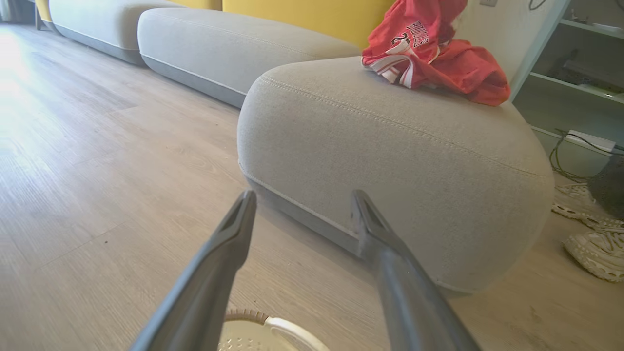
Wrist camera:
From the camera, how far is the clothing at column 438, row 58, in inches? 16.2 inches
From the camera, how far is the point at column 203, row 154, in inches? 31.4 inches
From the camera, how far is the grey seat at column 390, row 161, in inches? 14.4 inches
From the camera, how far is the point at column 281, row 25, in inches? 48.1 inches
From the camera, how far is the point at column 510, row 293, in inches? 21.5 inches
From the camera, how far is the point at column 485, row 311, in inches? 19.6 inches
